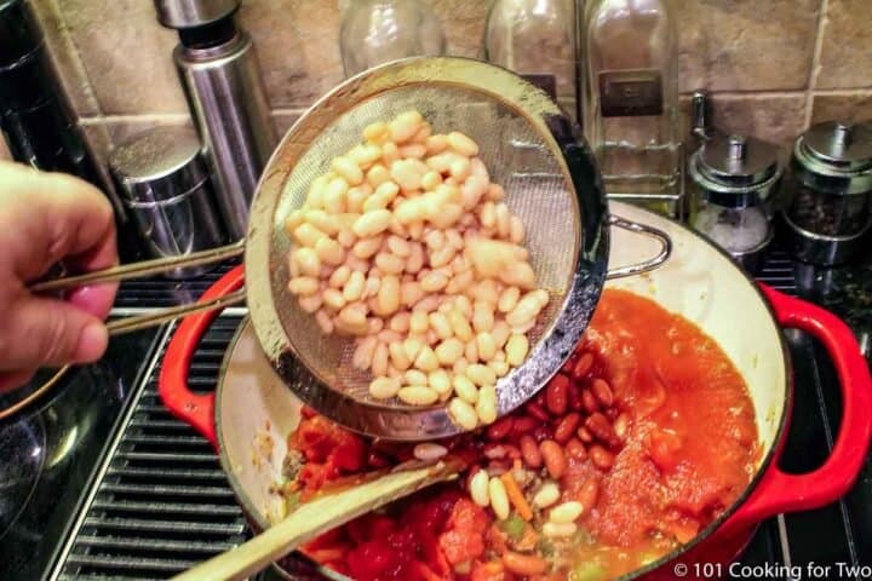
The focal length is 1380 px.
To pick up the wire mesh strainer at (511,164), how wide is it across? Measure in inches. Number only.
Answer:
8.1
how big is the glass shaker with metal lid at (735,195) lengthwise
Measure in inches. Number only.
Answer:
3.3
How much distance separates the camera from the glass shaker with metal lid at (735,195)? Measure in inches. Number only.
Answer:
33.3
